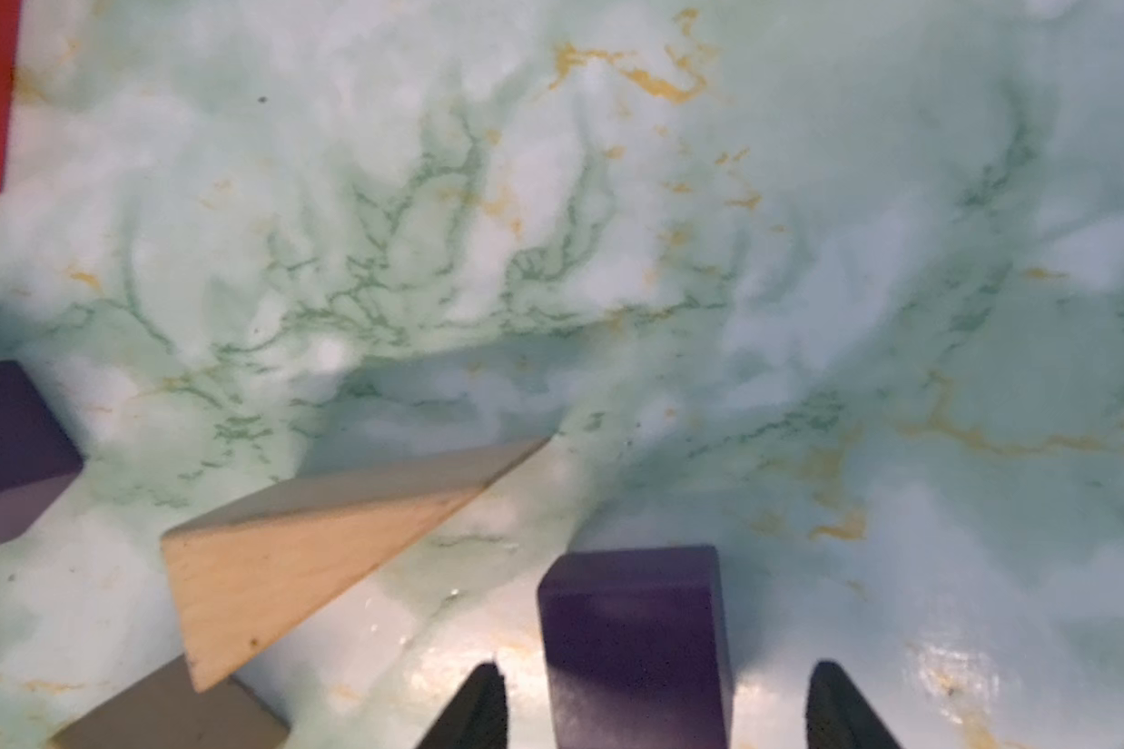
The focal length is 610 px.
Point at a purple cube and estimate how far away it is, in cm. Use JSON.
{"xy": [633, 621], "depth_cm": 9.8}
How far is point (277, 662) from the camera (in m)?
0.133
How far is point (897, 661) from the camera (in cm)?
11.0
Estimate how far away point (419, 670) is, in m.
0.127
